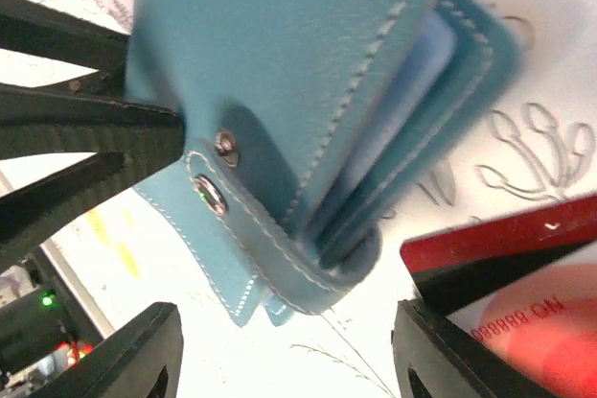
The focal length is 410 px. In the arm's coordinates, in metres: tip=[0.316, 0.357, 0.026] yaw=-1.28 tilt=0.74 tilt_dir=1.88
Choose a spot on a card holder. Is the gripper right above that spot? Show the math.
Card holder: pixel (278, 28)
Going straight down, the gripper lands at: (341, 283)
Gap right in the image ≈ 0.002 m
Gap up in the image ≈ 0.065 m
Image right, in the arm's axes = (cos(yaw), sin(yaw)) = (cos(-1.28), sin(-1.28)) = (0.287, -0.958)
Image up, in the arm's axes = (-sin(yaw), cos(yaw)) = (0.958, 0.287)
Move = gap right × image right + gap up × image up = 0.002 × (0.287, -0.958) + 0.065 × (0.958, 0.287) = (0.063, 0.017) m
Target = tip + move = (0.316, 0.357) + (0.063, 0.017) = (0.379, 0.374) m
Length of the move = √(0.063² + 0.017²) = 0.065 m
Lined up (within 0.02 m)? 0.065 ≥ 0.02, so no
